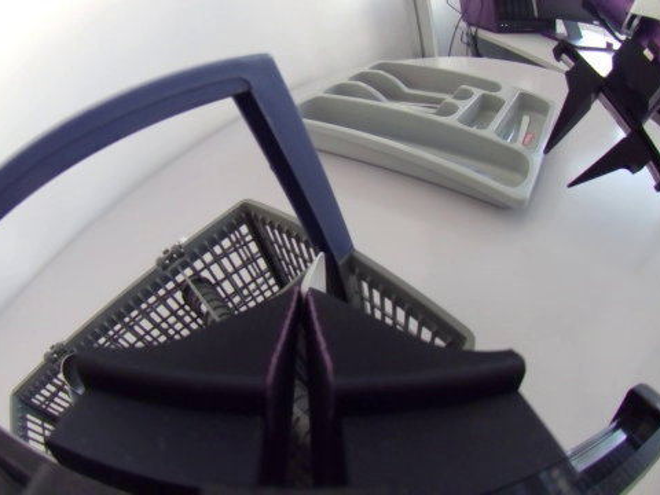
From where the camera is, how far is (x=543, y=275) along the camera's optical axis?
22.6cm

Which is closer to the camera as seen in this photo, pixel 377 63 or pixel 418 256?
pixel 418 256

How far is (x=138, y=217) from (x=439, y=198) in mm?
443

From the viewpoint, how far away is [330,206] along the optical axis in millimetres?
108

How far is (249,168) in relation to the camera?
1.490 feet

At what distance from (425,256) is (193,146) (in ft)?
1.734

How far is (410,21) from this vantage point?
0.658 meters

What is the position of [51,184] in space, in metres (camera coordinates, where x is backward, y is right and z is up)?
(-0.389, -0.502, 0.104)

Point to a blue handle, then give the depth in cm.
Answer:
(274, 151), 8.8 cm

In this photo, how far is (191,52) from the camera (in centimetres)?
49.8

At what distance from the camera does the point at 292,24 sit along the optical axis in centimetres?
63.4

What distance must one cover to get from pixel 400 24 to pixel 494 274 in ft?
3.648

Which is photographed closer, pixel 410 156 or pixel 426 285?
pixel 426 285

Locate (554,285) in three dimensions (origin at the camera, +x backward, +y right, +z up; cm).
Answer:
(-21.7, 19.4, -3.6)

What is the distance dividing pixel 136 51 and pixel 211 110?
0.706 ft

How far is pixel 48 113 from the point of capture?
33.6cm

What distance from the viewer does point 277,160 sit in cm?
9.0

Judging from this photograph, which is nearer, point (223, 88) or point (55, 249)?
point (223, 88)
